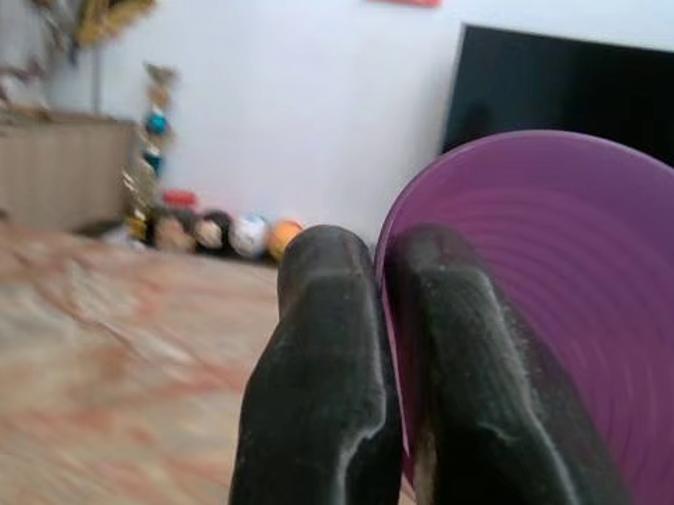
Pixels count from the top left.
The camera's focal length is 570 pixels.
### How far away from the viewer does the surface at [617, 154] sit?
11.6 centimeters

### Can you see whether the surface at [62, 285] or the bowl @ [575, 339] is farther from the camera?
the surface at [62, 285]

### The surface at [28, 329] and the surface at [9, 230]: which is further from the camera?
the surface at [9, 230]

